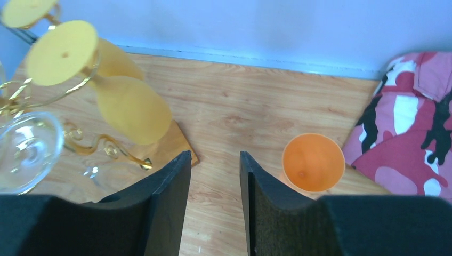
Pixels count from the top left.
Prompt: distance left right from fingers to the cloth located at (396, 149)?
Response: right: 0.309 m

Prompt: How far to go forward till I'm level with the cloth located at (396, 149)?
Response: 0.148 m

